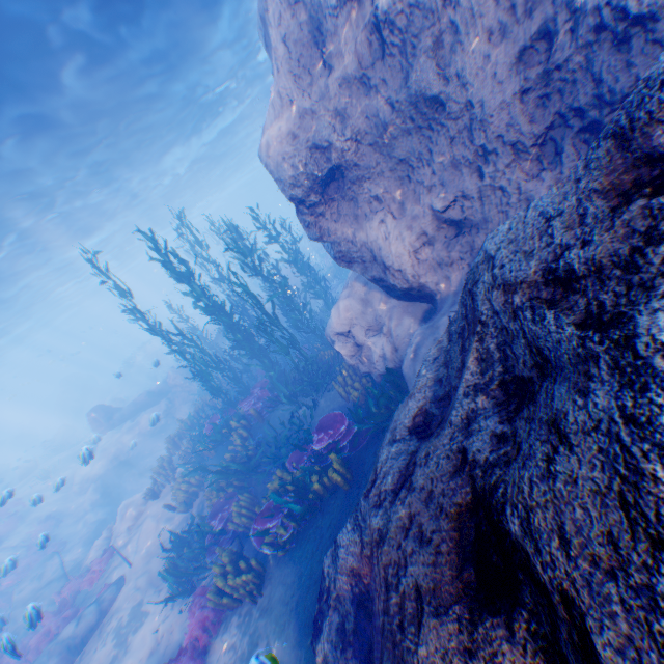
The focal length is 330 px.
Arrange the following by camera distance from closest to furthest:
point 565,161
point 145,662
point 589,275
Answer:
point 589,275
point 565,161
point 145,662

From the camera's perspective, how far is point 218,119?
75.2ft

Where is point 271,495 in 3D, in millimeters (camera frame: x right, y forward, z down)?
(-1332, 7285, 3586)

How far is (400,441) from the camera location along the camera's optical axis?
4266mm

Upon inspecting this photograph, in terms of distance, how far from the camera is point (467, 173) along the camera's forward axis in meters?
5.83

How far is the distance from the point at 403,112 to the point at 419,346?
433cm

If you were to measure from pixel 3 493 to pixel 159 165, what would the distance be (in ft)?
66.4

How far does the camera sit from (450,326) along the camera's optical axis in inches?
167

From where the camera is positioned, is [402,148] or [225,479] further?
[225,479]

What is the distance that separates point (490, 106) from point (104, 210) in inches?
1007

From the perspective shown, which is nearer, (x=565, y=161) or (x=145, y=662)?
(x=565, y=161)

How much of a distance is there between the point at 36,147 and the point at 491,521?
17.5 m

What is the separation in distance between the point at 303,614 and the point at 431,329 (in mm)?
5446

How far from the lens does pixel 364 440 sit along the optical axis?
7516 millimetres

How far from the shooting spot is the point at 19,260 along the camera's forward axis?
2000cm

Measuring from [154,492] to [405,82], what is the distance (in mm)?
15565

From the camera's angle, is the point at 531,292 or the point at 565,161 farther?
the point at 565,161

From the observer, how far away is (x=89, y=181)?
685 inches

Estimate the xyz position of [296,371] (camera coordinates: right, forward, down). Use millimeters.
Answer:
(-1261, 11695, 1407)

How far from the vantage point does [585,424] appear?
1.63 metres

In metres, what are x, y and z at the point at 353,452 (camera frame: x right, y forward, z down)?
(0.49, 7.72, 2.81)

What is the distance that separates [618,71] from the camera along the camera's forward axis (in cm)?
377

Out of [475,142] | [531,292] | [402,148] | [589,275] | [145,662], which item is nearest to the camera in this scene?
[589,275]
